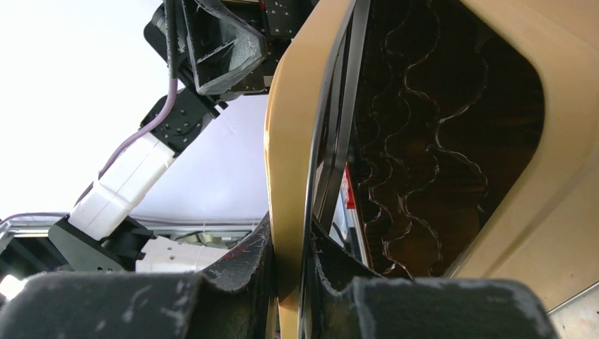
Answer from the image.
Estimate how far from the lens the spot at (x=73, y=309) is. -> In this image, the depth of the spot at (x=73, y=309) is roughly 3.1 centimetres.
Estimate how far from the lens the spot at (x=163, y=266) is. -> In this image, the depth of the spot at (x=163, y=266) is roughly 43.8 centimetres.
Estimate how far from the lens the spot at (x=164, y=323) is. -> In this image, the depth of the spot at (x=164, y=323) is roughly 3.1 centimetres.
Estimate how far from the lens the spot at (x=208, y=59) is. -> In this image, the depth of the spot at (x=208, y=59) is roughly 23.8 centimetres.
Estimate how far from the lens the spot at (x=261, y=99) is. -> In this image, the depth of the spot at (x=261, y=99) is roughly 59.9 centimetres.
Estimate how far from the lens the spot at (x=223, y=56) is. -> In this image, the depth of the spot at (x=223, y=56) is roughly 23.1 centimetres.
